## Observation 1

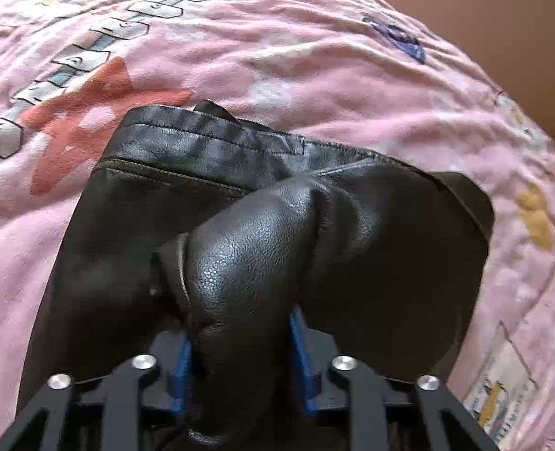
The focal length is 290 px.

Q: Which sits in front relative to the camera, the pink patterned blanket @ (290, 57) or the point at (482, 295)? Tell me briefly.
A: The point at (482, 295), by the look of it.
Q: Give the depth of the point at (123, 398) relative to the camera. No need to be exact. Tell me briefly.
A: Around 6 centimeters.
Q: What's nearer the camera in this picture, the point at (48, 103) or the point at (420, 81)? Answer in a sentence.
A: I'd say the point at (48, 103).
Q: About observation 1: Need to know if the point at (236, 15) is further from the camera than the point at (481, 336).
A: Yes
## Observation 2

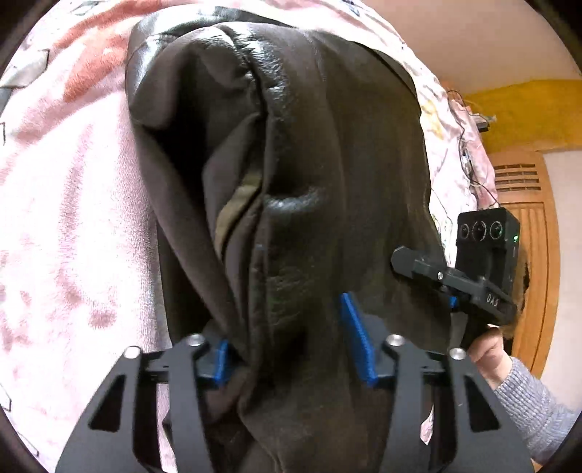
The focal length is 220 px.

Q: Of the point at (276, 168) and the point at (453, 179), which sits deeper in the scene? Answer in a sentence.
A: The point at (453, 179), it's more distant.
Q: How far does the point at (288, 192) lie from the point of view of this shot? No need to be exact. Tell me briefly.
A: Looks like 8 centimeters.
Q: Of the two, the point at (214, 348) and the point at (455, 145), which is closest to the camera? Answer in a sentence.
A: The point at (214, 348) is nearer.
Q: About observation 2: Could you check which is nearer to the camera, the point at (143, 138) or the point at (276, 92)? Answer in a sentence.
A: The closer one is the point at (276, 92).
